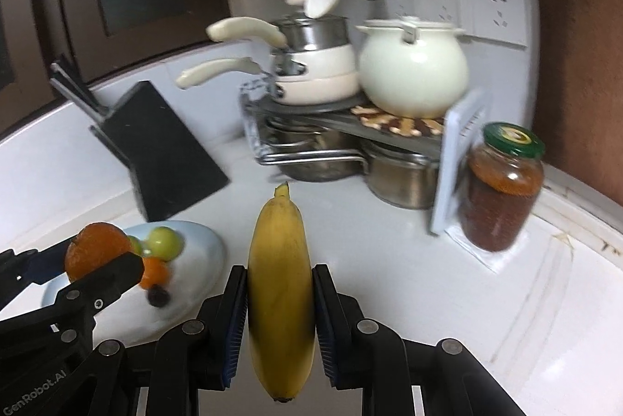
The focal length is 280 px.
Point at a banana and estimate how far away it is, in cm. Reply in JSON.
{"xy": [278, 279], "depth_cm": 10.2}
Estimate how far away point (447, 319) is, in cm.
23.7
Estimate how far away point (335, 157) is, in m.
0.418
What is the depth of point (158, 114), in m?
0.397
